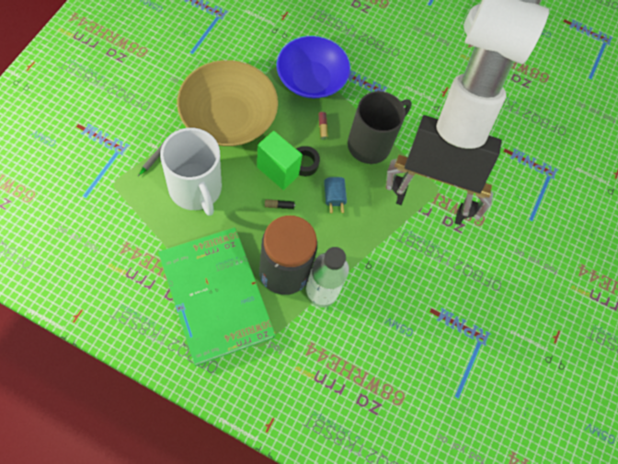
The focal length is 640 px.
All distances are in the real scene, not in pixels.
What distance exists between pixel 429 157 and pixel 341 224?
1.133ft

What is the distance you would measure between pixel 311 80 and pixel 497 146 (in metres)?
0.525

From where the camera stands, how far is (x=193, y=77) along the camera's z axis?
1120mm

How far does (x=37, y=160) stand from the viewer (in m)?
1.069

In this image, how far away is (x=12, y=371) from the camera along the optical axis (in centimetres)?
168.9

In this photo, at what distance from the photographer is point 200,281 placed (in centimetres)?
99.9

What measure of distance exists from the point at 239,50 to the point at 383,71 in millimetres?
272

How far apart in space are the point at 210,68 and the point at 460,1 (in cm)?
52.7

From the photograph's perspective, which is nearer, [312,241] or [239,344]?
[312,241]

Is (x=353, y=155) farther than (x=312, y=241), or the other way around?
(x=353, y=155)

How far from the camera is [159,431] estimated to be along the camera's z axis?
1670 mm

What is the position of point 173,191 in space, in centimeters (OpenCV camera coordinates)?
(-21.7, -6.5, 102.1)

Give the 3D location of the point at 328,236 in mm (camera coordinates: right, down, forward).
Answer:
(33, 7, 1069)

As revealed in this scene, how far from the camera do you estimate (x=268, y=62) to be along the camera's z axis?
1.189 m

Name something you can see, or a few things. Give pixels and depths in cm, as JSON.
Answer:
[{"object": "bowl", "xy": [228, 101], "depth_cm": 114.4}, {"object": "plug", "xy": [335, 192], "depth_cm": 107.2}, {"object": "book", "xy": [216, 295], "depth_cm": 99.3}]

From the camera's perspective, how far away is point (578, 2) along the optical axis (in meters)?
1.314

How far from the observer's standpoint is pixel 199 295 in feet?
3.248

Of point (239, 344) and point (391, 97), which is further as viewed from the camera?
point (391, 97)
